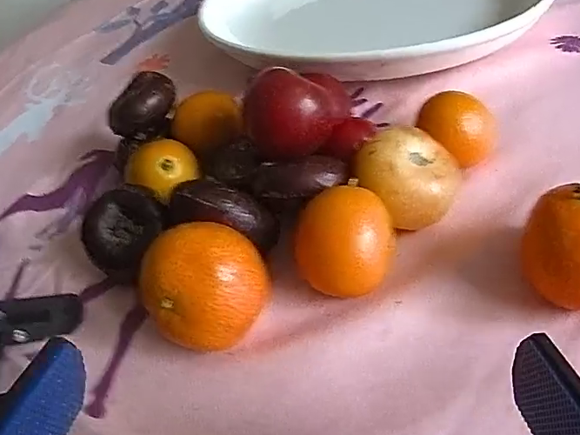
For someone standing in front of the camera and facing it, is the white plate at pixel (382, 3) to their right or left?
left
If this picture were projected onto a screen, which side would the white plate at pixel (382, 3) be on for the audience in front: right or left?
right
